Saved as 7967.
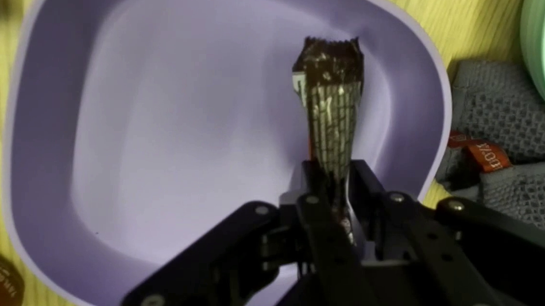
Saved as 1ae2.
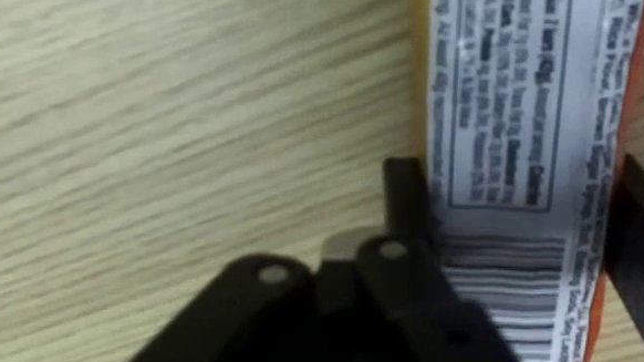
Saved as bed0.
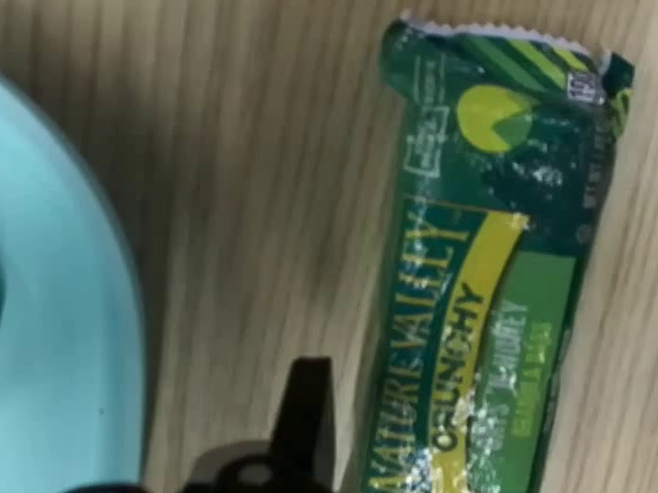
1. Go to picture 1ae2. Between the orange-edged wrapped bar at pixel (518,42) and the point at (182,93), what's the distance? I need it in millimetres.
approx 74 millimeters
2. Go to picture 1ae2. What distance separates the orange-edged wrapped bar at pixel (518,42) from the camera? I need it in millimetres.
136 millimeters or so.
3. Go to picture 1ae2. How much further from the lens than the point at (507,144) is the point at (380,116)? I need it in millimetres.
Roughly 28 millimeters.
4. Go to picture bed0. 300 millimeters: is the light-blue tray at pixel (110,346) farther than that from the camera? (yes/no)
No
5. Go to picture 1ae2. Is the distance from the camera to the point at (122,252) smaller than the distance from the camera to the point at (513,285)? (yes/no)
No
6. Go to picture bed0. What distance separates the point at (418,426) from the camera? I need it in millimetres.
About 169 millimeters from the camera.
